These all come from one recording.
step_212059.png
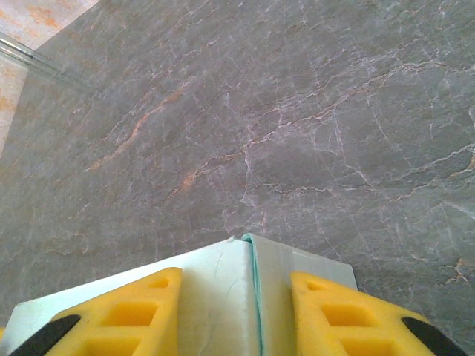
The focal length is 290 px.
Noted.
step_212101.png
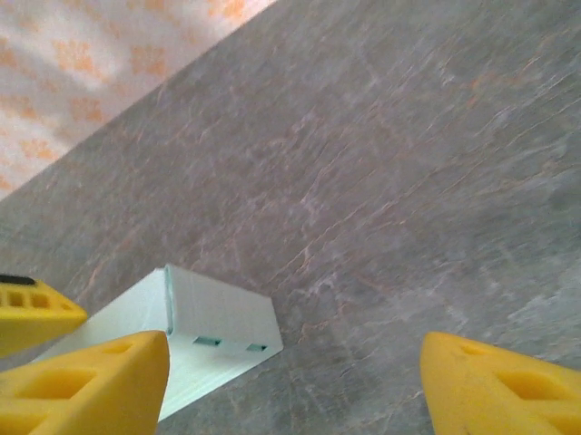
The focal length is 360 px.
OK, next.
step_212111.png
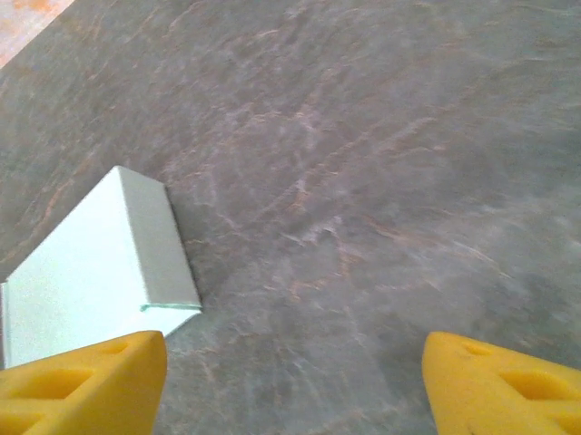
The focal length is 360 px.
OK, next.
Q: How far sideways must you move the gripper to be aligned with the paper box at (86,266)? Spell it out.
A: Five inches left.
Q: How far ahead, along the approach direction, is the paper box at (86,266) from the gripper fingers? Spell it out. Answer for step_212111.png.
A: Five inches.
